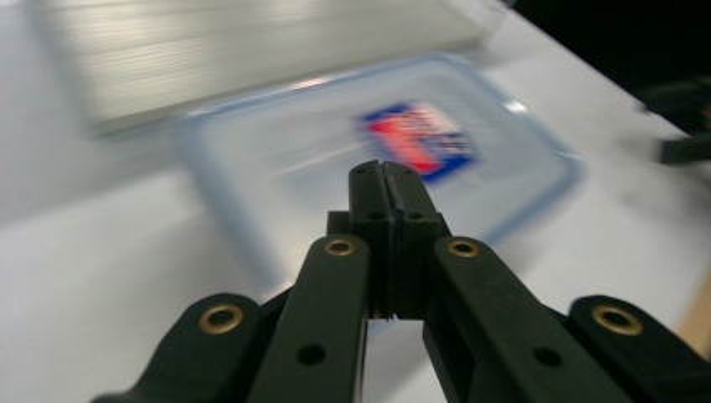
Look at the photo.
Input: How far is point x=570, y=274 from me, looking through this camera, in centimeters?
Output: ~24.5cm.
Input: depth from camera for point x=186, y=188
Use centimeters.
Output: ~21.1cm.
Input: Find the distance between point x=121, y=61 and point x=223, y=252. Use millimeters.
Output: ~156mm.
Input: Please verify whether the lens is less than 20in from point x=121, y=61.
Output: Yes.
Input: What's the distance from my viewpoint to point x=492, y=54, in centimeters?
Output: ~41.7cm.
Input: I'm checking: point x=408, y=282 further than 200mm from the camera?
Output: No.
